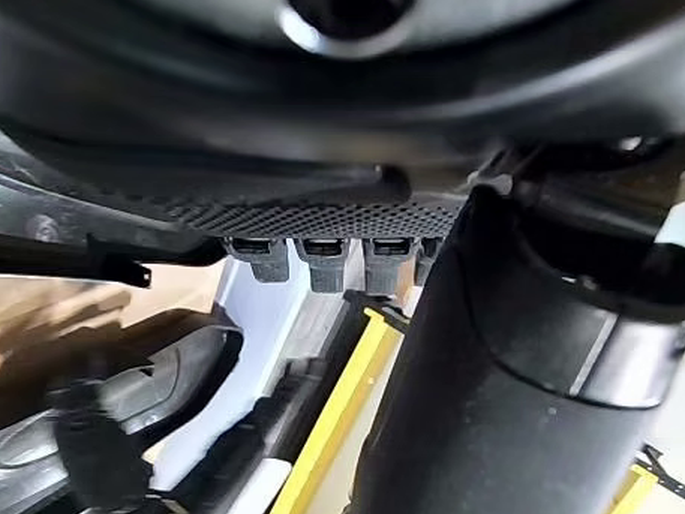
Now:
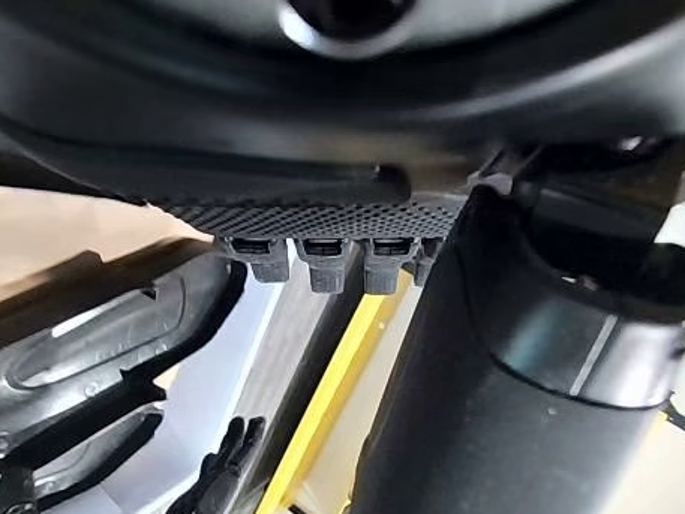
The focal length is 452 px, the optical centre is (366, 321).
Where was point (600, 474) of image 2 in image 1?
on the gripper
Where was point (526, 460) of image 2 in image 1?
on the gripper
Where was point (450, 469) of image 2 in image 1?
on the gripper
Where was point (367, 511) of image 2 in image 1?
on the gripper
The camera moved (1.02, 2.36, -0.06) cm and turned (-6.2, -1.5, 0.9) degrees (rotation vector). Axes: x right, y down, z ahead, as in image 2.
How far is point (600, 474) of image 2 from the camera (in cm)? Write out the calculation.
Match in image 1: it moves with the camera, so can't triangulate
Depth ≈ 6.5 cm
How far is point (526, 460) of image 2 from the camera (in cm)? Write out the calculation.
Match in image 1: it moves with the camera, so can't triangulate
Depth ≈ 6.4 cm
